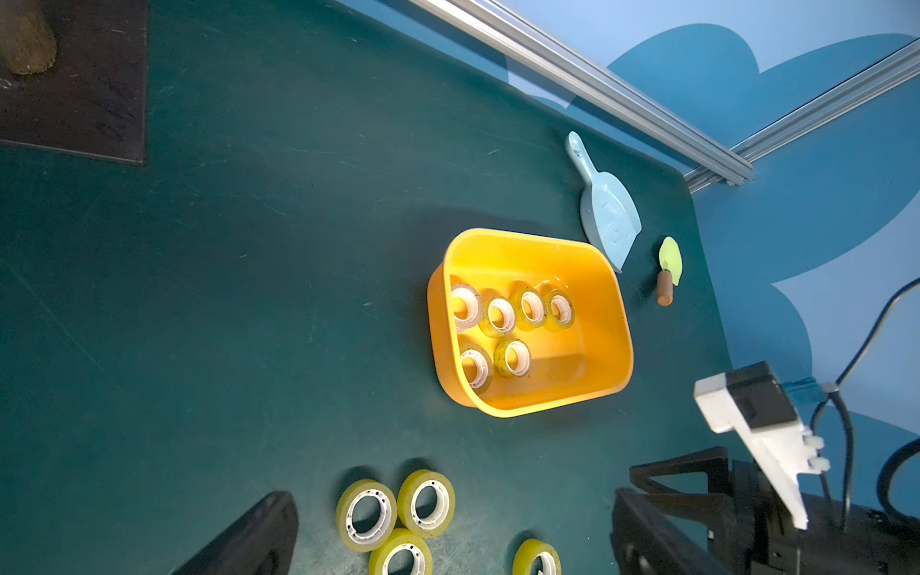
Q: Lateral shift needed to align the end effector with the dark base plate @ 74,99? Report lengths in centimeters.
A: 26.7 cm left
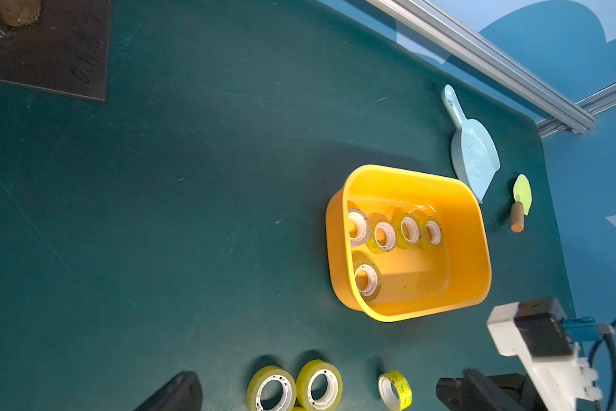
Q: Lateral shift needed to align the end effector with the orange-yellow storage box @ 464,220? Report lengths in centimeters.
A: 20.2 cm right
